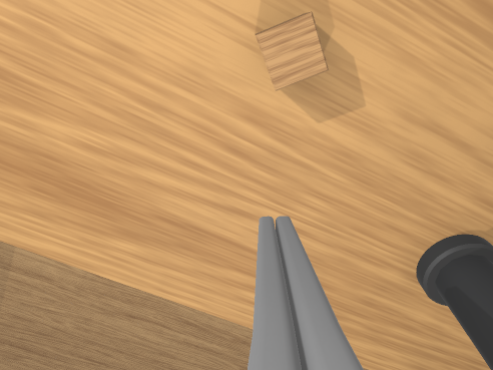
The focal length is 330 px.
Q1. Along the approach direction, how far must the gripper still advance to reach the cube?
A: 10.2 inches
B: 3.1 inches
C: 5.6 inches
A1. C

Q2. wrist cam says up or down from the gripper's centerline for the cube?
A: down
B: up
A2. B

Q3. Please say distance from gripper finger tip until the surface at (345, 270).
A: 21.7 inches
B: 11.2 inches
C: 5.8 inches
A3. B

Q4. Tell me how much farther the gripper must advance to line up with the surface at (136, 51).
A: 3.6 inches
B: 7.4 inches
A4. B

Q5. Check the distance from my fingertips to the surface at (21, 175).
A: 12.5 inches
B: 19.8 inches
A5. A

Q6. Relative to where the hand is now, is the cube left or right?
A: right
B: left
A6. A

Q7. Q: in the gripper frame, how should the end effector translate to align with the surface at (136, 51)?
A: left: 4.2 inches; up: 2.5 inches
B: right: 4.2 inches; up: 2.5 inches
C: right: 4.2 inches; down: 2.5 inches
D: left: 4.2 inches; down: 2.5 inches
A7. A

